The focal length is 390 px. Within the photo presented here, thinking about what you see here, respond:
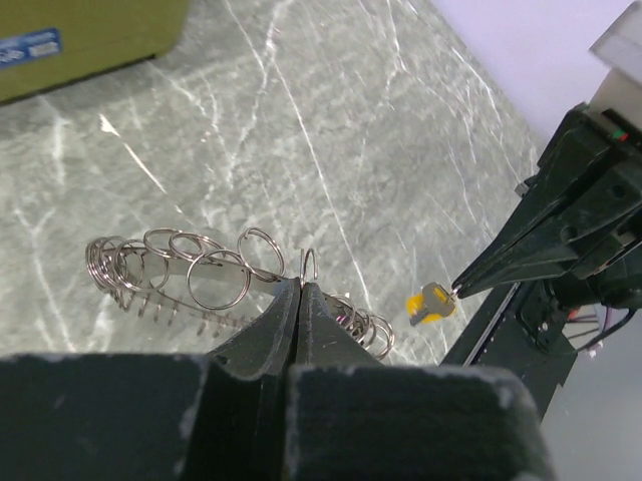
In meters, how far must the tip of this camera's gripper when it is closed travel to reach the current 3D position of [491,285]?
0.164

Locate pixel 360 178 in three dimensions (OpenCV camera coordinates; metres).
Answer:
(0.051, -0.080, 0.491)

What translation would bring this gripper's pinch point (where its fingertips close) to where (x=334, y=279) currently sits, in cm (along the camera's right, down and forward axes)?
(2.2, 2.2, 28.0)

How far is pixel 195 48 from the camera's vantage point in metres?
0.449

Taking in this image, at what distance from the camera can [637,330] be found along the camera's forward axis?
632 mm

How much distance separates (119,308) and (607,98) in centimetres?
36.7

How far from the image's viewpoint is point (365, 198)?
484 mm

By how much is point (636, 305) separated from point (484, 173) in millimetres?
258

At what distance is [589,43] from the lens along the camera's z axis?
0.618 m

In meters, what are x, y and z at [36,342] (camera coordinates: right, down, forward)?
(-0.219, 0.077, 0.301)

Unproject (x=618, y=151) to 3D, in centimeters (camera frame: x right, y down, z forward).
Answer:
(15.1, -4.6, 19.7)

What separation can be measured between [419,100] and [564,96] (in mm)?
297

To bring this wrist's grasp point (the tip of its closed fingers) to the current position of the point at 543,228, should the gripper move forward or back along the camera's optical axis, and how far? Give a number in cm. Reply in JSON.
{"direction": "forward", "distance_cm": 7.8}

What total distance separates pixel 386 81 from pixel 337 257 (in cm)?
29.3

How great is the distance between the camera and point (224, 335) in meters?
0.362

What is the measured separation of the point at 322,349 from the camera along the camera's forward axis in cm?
8.4

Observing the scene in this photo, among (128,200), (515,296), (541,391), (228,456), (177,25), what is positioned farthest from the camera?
(515,296)

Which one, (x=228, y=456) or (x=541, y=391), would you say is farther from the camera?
(x=541, y=391)

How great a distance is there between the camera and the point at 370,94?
21.51 inches

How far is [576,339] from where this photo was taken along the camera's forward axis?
0.556 m

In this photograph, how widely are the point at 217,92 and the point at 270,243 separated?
18.5 centimetres

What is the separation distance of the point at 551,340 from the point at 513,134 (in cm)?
34.6

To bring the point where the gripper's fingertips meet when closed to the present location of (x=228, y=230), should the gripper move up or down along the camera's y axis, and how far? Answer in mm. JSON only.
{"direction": "up", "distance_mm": 30}

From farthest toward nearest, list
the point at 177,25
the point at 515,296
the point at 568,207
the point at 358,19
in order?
the point at 358,19
the point at 515,296
the point at 177,25
the point at 568,207

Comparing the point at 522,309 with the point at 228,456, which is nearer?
the point at 228,456

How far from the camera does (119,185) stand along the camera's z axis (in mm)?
365

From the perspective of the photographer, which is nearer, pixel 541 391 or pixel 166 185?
pixel 166 185
